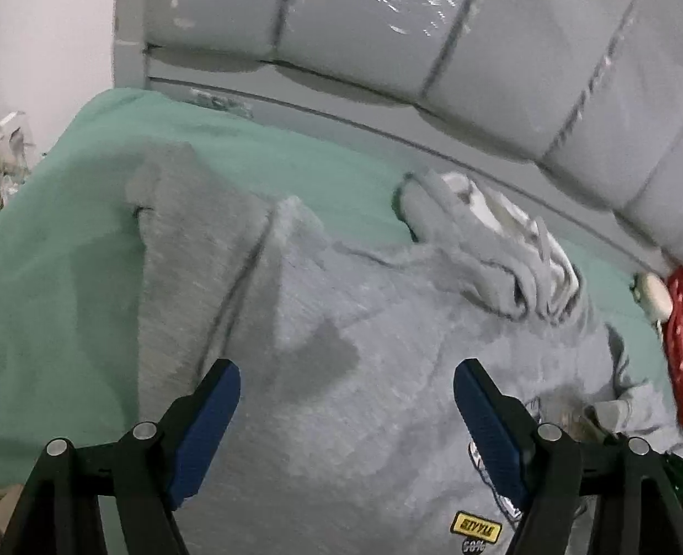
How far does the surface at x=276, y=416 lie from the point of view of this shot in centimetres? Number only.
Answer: 20.9
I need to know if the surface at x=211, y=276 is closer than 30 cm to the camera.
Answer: Yes.
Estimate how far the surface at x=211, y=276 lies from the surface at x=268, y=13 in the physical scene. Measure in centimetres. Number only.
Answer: 28.1
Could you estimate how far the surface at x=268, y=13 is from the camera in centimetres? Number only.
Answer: 26.5
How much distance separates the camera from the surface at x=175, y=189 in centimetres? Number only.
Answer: 20.2
